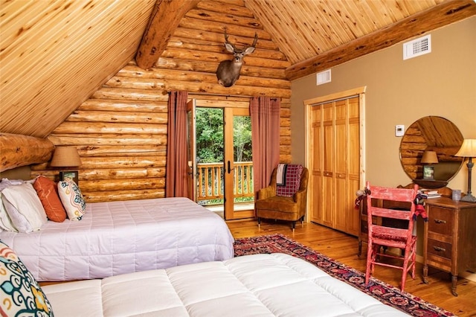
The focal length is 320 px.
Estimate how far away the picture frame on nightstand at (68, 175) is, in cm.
460.5
